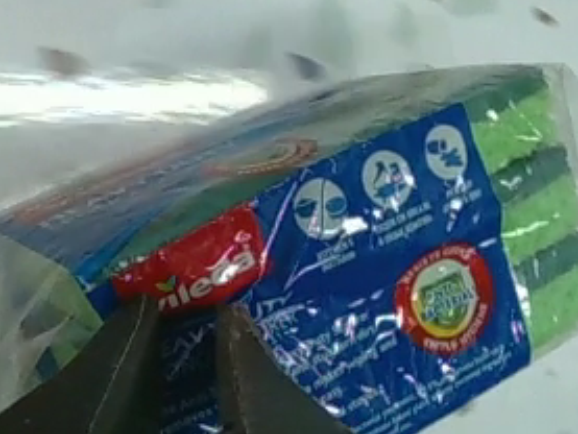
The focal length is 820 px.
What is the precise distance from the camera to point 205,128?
0.728 feet

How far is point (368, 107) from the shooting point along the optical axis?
0.189 m

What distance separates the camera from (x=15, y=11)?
0.637 feet

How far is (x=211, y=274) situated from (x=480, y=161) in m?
0.061

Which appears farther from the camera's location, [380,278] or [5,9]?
[5,9]

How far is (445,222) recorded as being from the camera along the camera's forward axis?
6.39 inches

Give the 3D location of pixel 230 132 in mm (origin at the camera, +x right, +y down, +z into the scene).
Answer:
(-16, -23, 216)

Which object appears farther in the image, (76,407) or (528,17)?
(528,17)

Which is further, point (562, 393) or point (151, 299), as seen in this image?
point (562, 393)

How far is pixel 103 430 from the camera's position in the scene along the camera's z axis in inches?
3.39

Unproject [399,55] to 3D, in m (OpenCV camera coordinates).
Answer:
(0.034, -0.051, 0.255)

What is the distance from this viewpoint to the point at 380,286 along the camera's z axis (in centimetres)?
15.6

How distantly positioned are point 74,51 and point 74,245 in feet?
0.245

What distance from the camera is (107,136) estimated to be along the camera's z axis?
20.8 centimetres

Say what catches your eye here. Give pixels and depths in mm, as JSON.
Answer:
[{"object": "pack", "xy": [407, 261], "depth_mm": 159}]

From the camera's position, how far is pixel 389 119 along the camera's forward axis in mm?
166

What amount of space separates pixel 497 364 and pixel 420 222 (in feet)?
0.114
